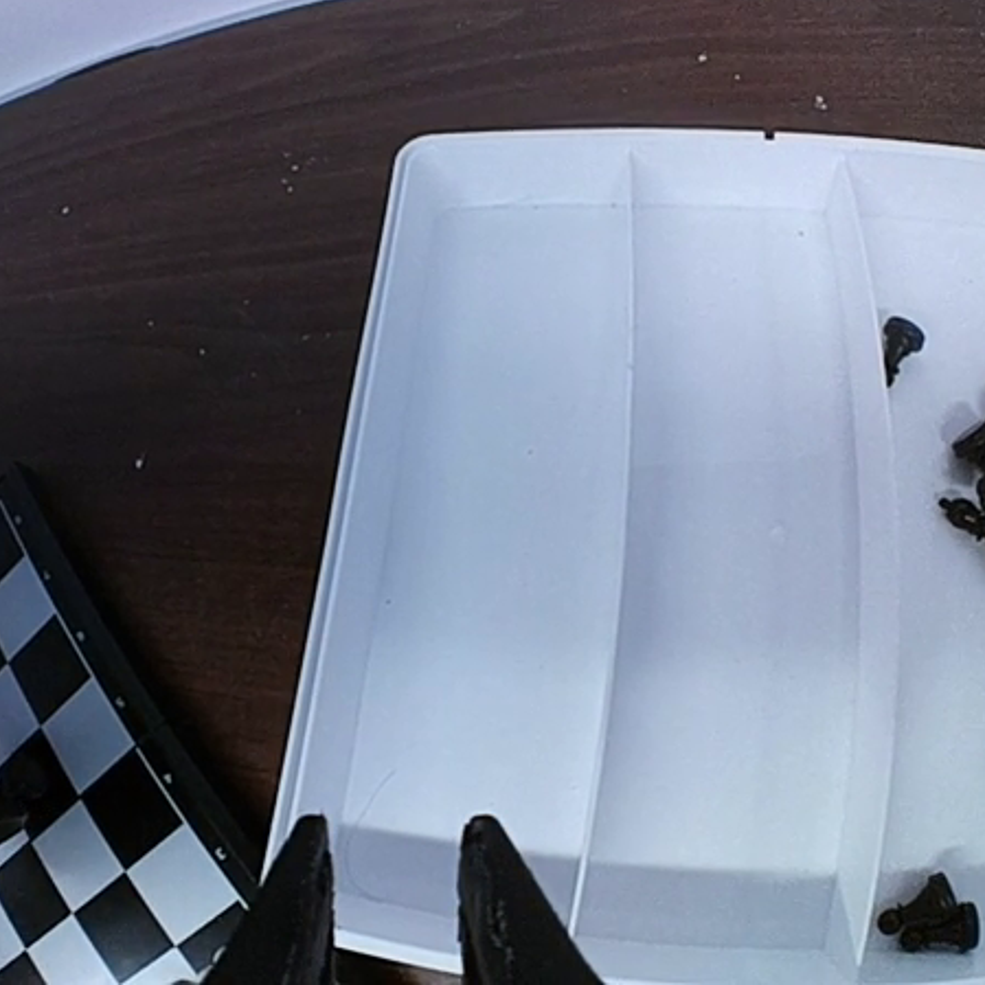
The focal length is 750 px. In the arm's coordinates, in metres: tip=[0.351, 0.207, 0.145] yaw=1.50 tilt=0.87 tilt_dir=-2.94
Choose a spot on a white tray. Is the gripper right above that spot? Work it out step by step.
White tray: pixel (652, 610)
Spot straight below the gripper: (526, 798)
Error right in the image ≈ 0.043 m
Error up in the image ≈ 0.055 m
Image right, in the arm's axes = (cos(yaw), sin(yaw)) = (cos(1.50), sin(1.50)) = (0.071, 0.997)
Image up, in the arm's axes = (-sin(yaw), cos(yaw)) = (-0.997, 0.071)
Move = error right × image right + error up × image up = 0.043 × (0.071, 0.997) + 0.055 × (-0.997, 0.071) = (-0.052, 0.047) m
Goal = tip + move = (0.351, 0.207) + (-0.052, 0.047) = (0.299, 0.254) m
Distance to move = √((-0.052)² + 0.047²) = 0.070 m
Lined up (within 0.02 m)? 0.070 ≥ 0.02, so no
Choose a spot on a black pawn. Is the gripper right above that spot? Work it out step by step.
Black pawn: pixel (935, 898)
Spot straight below the gripper: (526, 798)
Error right in the image ≈ 0.125 m
Error up in the image ≈ -0.047 m
Image right, in the arm's axes = (cos(yaw), sin(yaw)) = (cos(1.50), sin(1.50)) = (0.071, 0.997)
Image up, in the arm's axes = (-sin(yaw), cos(yaw)) = (-0.997, 0.071)
Move = error right × image right + error up × image up = 0.125 × (0.071, 0.997) + (-0.047) × (-0.997, 0.071) = (0.056, 0.121) m
Goal = tip + move = (0.351, 0.207) + (0.056, 0.121) = (0.407, 0.328) m
Distance to move = √(0.056² + 0.121²) = 0.133 m
Lined up (within 0.02 m)? 0.133 ≥ 0.02, so no
